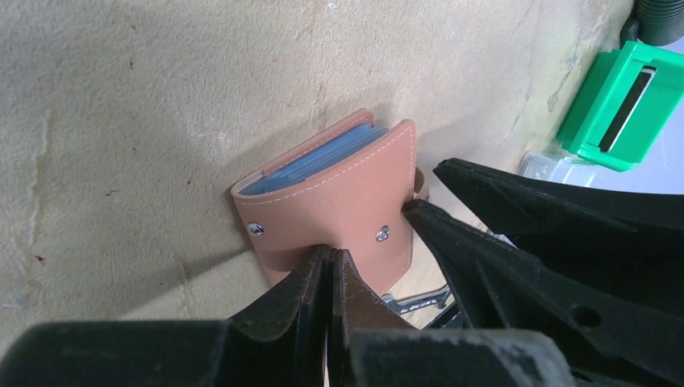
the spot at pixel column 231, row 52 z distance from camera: 0.104 metres
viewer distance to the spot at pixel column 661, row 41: 0.420 metres
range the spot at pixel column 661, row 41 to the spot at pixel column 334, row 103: 0.500 metres
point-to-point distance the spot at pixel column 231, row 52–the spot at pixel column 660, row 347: 0.162 metres
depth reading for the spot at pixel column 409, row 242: 0.190 metres
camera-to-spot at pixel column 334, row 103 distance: 0.142 metres
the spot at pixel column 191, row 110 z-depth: 0.103 metres
